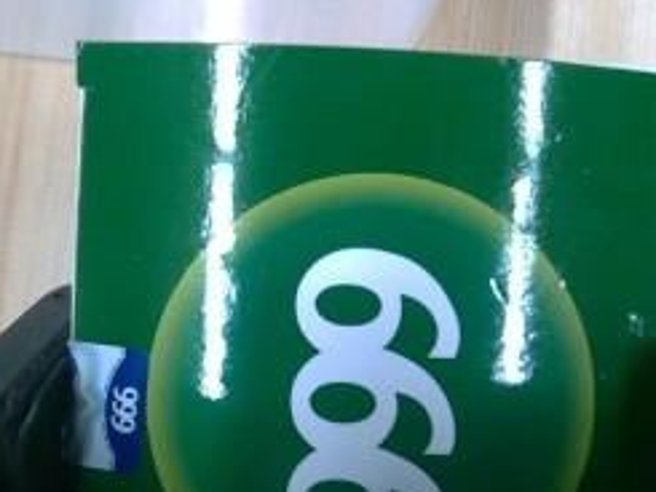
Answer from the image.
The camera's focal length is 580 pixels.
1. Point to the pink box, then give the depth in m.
No pink box in this image
